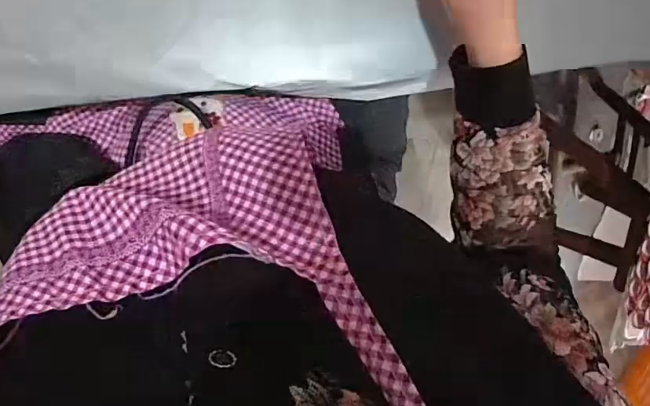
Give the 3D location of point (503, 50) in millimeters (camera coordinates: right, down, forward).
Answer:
(125, -99, 304)

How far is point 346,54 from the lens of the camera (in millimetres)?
392

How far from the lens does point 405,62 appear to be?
416 millimetres

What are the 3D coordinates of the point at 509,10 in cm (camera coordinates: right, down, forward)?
(13.2, -12.6, 29.7)

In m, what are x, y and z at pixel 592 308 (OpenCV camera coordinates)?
(1.003, 0.398, 1.570)

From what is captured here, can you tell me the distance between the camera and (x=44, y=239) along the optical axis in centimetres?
22.2

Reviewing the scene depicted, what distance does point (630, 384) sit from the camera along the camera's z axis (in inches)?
60.86

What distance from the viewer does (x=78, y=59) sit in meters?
0.324

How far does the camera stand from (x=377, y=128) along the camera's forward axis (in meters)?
0.503

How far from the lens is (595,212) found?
47.59 inches

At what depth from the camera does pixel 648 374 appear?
4.885 feet

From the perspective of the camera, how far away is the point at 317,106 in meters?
0.432
